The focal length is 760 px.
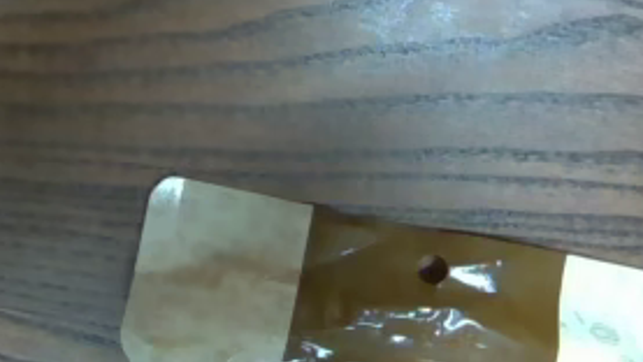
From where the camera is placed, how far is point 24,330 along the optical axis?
8.30 inches

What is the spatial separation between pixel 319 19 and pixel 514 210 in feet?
0.241

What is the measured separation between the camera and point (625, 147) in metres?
0.208

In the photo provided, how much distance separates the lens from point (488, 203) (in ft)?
0.687

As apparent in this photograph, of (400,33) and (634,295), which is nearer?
(400,33)

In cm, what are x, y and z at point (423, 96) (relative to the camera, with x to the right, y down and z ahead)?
(2.6, -2.2, 20.0)

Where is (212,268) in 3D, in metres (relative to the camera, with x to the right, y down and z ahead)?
(-0.029, 0.023, 0.201)

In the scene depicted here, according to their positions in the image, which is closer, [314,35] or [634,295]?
[314,35]

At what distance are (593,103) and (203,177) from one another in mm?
104

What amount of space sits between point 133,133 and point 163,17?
3.2 centimetres

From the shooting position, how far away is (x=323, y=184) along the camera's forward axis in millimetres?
205

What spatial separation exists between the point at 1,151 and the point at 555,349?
0.512ft

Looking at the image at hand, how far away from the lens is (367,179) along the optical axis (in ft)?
0.674

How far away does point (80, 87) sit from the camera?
0.633 ft

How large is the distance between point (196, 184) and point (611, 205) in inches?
4.38

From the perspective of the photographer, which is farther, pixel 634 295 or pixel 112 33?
pixel 634 295

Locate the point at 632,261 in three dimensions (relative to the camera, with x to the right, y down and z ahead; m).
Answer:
(0.083, 0.021, 0.216)

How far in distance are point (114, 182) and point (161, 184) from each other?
0.013m

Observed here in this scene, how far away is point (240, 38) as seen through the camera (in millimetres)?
193

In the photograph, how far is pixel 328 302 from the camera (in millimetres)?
200

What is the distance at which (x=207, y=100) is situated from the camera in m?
0.196
